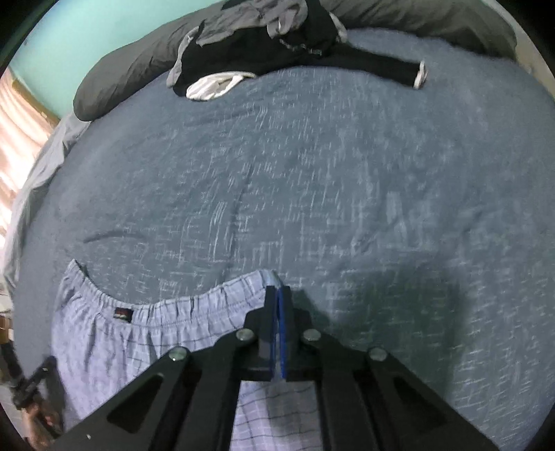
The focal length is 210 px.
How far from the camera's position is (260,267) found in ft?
0.482

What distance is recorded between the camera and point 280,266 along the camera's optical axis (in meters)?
0.144

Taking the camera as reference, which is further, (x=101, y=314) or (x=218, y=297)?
(x=101, y=314)

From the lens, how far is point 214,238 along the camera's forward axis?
0.167 meters

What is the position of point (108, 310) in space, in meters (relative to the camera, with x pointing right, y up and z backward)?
(-0.174, -0.074, -0.160)

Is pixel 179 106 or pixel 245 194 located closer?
pixel 245 194

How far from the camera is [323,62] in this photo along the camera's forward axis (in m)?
0.257

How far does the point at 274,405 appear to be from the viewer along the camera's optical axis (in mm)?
100

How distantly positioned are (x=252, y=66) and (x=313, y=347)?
15.97 inches

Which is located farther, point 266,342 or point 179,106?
point 179,106

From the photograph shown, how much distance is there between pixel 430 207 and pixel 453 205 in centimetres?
2.3

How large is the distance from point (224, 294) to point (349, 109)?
220 millimetres

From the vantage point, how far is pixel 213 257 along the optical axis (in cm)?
16.0

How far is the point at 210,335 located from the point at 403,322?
0.412 ft

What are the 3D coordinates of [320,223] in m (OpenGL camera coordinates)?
(0.031, 0.011, -0.149)

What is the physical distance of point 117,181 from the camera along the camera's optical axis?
0.261 m

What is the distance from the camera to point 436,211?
126mm
